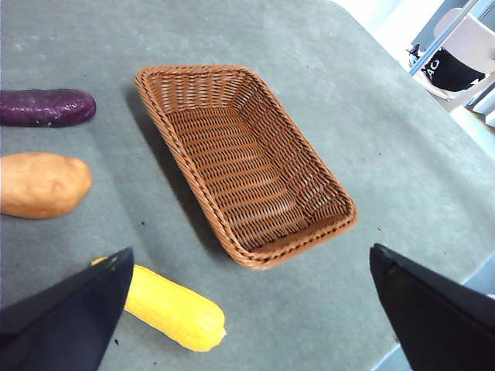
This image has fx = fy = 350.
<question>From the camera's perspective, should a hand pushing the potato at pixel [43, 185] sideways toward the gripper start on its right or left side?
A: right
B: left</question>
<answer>B</answer>
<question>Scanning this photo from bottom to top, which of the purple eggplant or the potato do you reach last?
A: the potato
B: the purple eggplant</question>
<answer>B</answer>
